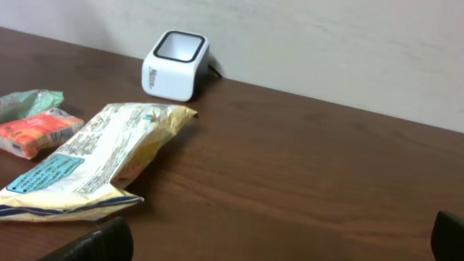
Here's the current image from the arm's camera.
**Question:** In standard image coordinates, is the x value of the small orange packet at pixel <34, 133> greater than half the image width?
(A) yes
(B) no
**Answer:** B

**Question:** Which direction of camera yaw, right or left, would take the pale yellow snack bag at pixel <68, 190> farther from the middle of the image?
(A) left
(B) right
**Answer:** B

